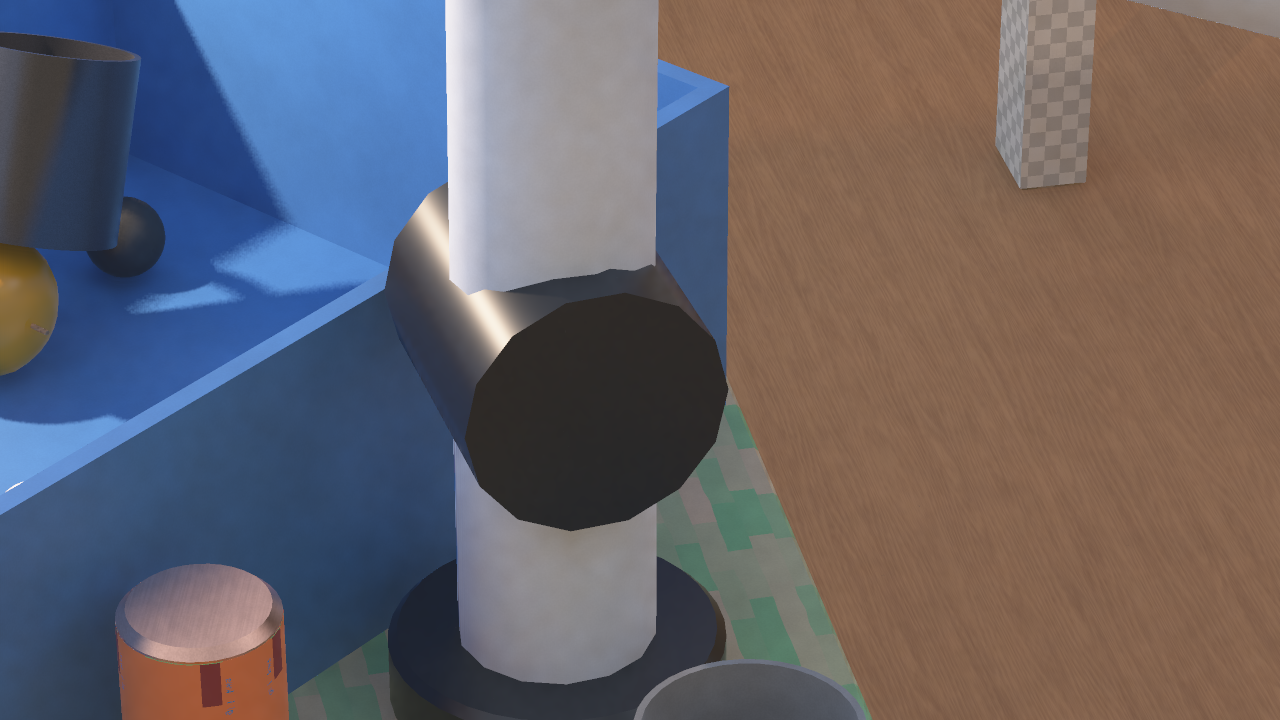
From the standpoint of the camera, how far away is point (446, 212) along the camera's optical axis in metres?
1.844

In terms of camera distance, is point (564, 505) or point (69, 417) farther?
point (69, 417)

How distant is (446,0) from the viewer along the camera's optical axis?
68.95 inches

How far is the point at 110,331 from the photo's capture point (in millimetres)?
2184

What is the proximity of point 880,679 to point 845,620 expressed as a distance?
0.257 feet

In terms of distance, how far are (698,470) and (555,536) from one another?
9.81 inches

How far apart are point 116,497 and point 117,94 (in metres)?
0.353

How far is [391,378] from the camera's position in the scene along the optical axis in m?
1.917

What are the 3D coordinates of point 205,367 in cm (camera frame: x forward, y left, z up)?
(215.6, 20.7, -0.4)

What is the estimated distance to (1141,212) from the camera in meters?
3.882

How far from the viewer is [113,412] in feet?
6.962

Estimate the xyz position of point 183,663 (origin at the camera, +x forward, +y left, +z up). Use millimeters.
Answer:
(1754, 177, -118)

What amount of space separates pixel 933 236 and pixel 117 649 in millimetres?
2128

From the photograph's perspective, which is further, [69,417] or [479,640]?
[69,417]

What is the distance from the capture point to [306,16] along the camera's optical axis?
86.51 inches

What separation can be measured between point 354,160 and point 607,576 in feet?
1.388

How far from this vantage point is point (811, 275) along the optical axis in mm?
3793

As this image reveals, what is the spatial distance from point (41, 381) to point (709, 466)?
32.3 cm

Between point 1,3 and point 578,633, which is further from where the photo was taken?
point 1,3

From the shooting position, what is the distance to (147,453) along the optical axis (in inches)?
71.08

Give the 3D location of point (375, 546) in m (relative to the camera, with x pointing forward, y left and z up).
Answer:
(1.949, 0.114, -0.080)
